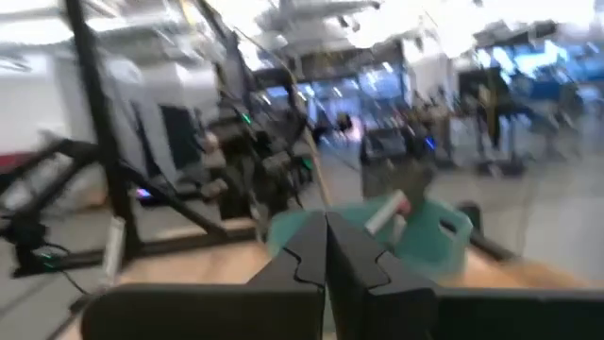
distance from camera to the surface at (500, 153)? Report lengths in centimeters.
421.3cm.
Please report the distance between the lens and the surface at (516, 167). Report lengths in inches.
152.3in.
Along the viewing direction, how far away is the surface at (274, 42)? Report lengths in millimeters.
4430mm.
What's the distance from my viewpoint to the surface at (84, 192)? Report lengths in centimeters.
371.7cm.
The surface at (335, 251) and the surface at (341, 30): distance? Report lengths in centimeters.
479.2cm.
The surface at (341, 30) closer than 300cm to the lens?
No.
